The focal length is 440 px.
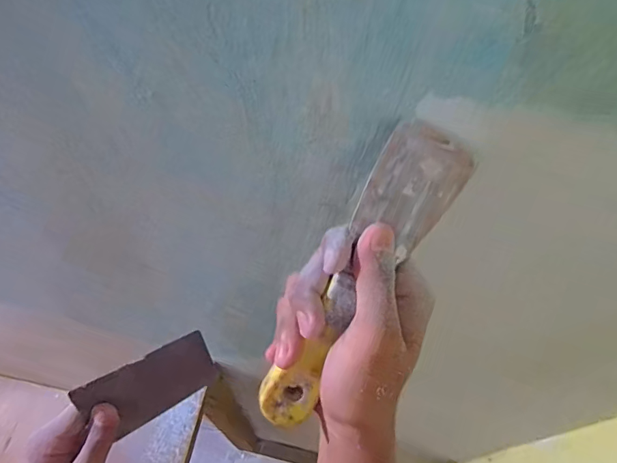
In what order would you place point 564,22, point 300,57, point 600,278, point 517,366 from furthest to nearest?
point 517,366
point 600,278
point 300,57
point 564,22

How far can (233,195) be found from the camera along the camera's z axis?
1.056 ft

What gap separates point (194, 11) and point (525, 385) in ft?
1.79

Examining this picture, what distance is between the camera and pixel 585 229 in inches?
20.42

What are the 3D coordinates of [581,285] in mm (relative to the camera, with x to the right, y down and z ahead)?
(304, 60, 516)

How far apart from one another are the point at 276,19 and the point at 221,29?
28 millimetres

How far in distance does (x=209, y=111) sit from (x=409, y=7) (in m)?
0.12

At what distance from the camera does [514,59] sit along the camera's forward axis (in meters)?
0.19

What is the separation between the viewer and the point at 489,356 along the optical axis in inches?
22.60

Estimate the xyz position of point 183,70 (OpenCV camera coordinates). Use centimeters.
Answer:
(-6.7, -8.6, 23.0)

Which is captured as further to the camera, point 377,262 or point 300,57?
point 377,262

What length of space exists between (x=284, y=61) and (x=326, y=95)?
0.03m

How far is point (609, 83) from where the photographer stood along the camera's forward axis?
197 mm

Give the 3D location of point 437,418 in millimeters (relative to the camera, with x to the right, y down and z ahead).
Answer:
(170, 248, 596)

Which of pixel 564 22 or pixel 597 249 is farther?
pixel 597 249

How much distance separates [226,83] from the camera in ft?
0.76

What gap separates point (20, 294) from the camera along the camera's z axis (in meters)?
1.27

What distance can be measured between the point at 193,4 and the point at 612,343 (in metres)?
0.52

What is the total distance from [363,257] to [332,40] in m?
0.11

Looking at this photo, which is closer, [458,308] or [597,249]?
[597,249]

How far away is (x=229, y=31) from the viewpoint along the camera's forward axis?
20.4 centimetres

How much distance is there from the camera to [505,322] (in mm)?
570

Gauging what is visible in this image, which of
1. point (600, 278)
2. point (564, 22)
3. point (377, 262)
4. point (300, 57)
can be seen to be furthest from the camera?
point (600, 278)
